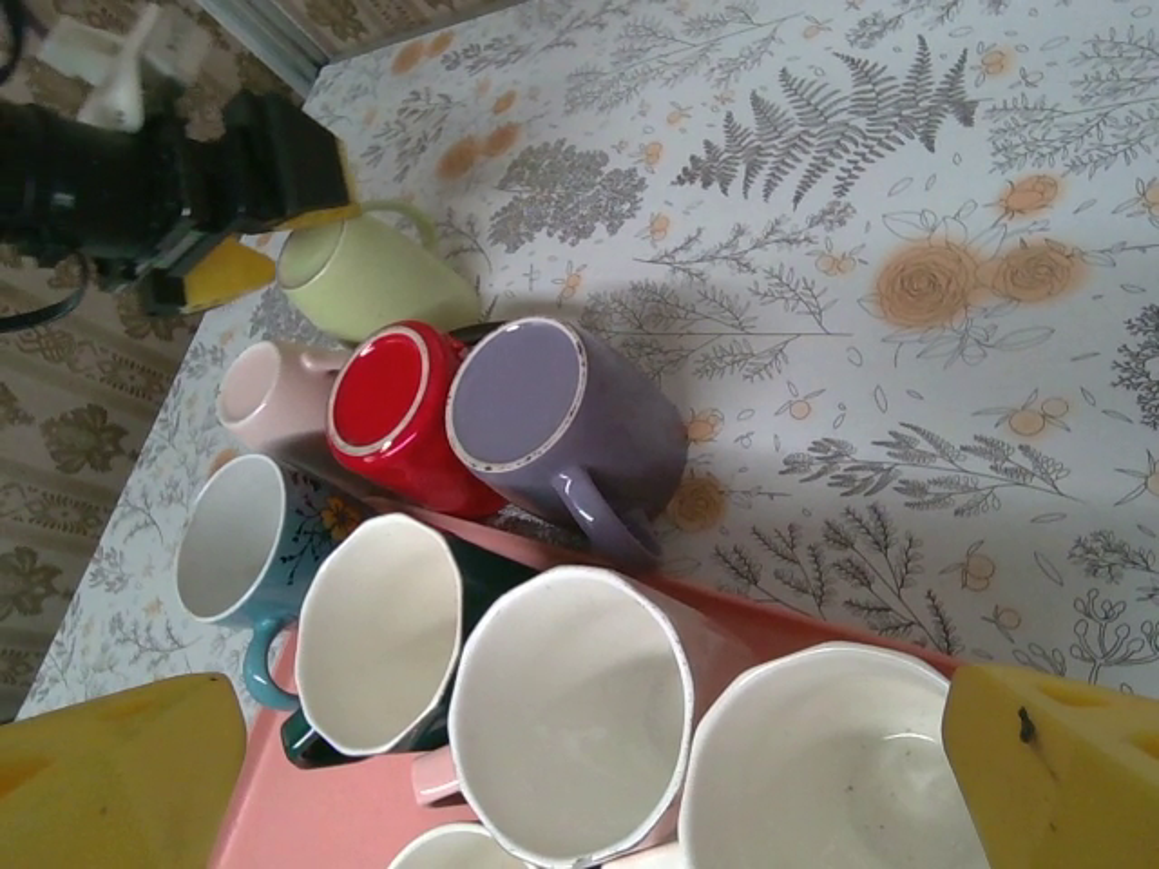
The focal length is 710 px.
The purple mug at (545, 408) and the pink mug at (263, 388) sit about 17.6 cm from each other.
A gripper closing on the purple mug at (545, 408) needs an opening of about 7.8 cm.
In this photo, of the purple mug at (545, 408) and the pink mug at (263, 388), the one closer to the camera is the purple mug.
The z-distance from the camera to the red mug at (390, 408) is 34.2 cm.
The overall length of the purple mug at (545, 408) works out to 11.4 cm.
